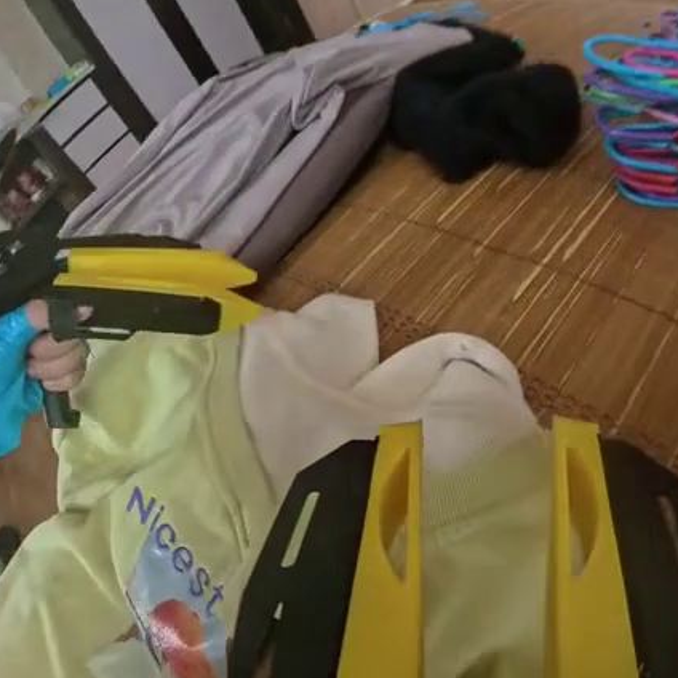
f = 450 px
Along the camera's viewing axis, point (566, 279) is thirty-three centimetres out.
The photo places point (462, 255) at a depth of forty centimetres.
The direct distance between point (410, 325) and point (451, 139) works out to twenty-three centimetres.
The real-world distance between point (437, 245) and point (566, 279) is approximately thirteen centimetres.
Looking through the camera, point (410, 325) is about thirty-eight centimetres away.
